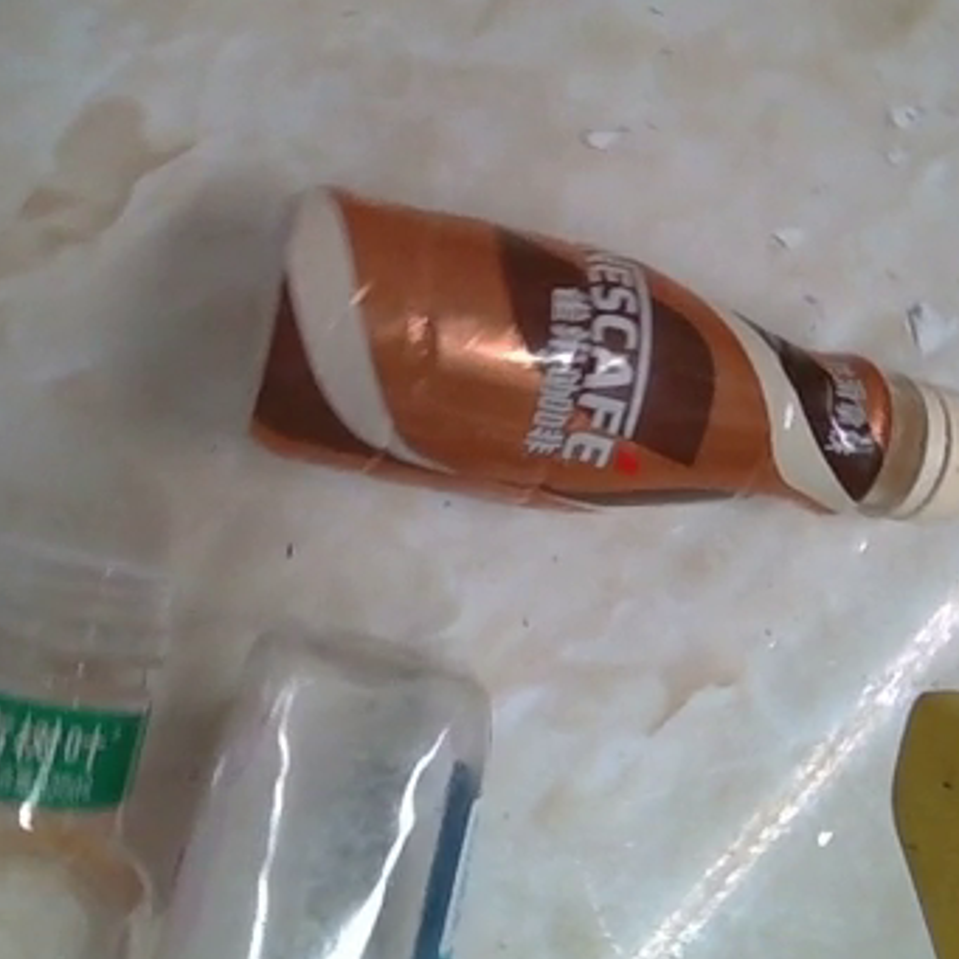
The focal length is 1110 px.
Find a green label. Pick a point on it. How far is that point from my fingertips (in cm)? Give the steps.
Where the fingertips would meet: at (429, 742), depth ≈ 9.4 cm
Green label: at (35, 752), depth ≈ 20.5 cm
Ahead = object depth - fingertip depth = 20.5 - 9.4 = 11.1 cm
Right of the fingertips ≈ -7.3 cm
Down from the fingertips ≈ 4.3 cm
Distance = √(ahead² + right² + down²) = √(11.1² + (-7.3)² + 4.3²) = 14.0 cm
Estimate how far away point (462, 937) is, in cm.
24.6
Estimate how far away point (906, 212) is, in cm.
28.6
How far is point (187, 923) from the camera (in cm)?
22.8
